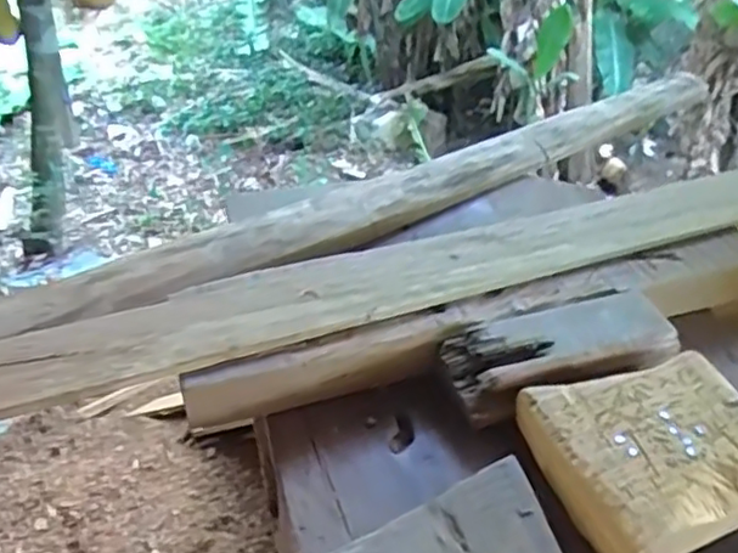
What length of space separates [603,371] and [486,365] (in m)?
0.08

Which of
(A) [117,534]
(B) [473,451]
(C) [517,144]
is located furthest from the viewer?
(A) [117,534]

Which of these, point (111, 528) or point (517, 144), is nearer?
point (517, 144)

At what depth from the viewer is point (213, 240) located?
58.2 centimetres

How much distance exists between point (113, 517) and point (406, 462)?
108.5 cm

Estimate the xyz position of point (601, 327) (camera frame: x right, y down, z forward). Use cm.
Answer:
(15.7, 3.4, 50.3)

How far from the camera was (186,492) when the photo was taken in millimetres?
1417

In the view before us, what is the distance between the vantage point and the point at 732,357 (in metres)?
0.54

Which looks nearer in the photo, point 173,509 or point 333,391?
point 333,391

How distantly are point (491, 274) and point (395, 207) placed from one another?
0.15 metres

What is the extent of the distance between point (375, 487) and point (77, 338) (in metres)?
0.21

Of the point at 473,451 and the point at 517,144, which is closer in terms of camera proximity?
the point at 473,451

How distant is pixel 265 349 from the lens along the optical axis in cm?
48.2

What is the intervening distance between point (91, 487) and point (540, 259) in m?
1.19

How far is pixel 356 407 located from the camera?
1.631 feet

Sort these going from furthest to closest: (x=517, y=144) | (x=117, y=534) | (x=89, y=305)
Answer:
(x=117, y=534), (x=517, y=144), (x=89, y=305)

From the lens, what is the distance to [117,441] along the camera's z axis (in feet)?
5.40

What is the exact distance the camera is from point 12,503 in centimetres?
139.7

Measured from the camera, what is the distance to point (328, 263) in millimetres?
555

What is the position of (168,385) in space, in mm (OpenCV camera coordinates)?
(-561, 306, 2051)

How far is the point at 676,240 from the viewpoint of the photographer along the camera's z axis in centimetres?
58.4

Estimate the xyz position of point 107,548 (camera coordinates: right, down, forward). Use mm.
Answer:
(-464, 483, 1307)
